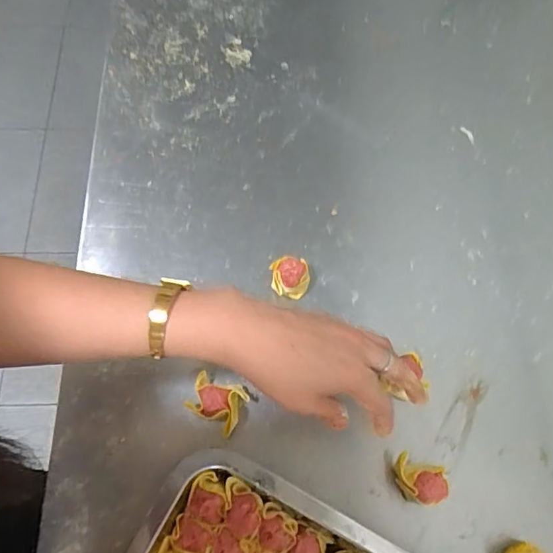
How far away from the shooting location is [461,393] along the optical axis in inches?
17.63

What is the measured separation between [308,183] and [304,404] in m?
0.263

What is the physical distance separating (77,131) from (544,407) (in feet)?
4.523

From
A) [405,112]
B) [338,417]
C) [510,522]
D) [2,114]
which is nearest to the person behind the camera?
[338,417]

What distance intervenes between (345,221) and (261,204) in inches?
3.44

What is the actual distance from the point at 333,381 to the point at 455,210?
28.7 cm

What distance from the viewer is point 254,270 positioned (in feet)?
1.596

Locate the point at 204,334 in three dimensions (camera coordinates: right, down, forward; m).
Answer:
(-0.044, 0.036, 0.312)

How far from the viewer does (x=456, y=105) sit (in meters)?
0.567

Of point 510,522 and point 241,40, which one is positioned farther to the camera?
point 241,40

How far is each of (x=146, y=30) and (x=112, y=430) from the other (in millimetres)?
441

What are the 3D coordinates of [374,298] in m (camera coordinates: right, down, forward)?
(0.094, 0.021, 0.482)

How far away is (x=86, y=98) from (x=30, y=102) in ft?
0.515

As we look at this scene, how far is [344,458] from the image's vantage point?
43.2 centimetres

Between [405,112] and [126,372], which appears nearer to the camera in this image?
[126,372]

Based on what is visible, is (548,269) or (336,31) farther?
(336,31)

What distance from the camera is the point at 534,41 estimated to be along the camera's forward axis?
594 millimetres

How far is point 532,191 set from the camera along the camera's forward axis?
20.94 inches

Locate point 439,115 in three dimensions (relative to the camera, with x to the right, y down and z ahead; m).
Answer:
(0.182, -0.180, 0.558)

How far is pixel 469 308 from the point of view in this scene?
47.8 cm

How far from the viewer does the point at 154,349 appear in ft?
1.038

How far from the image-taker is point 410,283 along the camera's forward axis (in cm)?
48.8

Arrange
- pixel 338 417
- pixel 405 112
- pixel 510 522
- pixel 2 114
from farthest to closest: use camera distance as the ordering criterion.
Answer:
pixel 2 114
pixel 405 112
pixel 510 522
pixel 338 417
